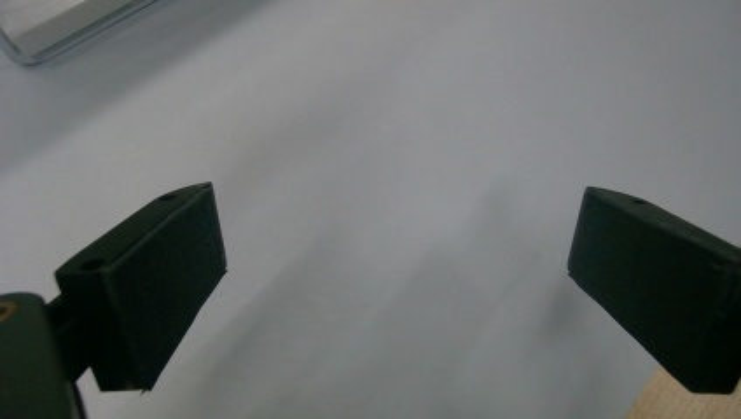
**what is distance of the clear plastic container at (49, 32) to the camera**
16.1 centimetres

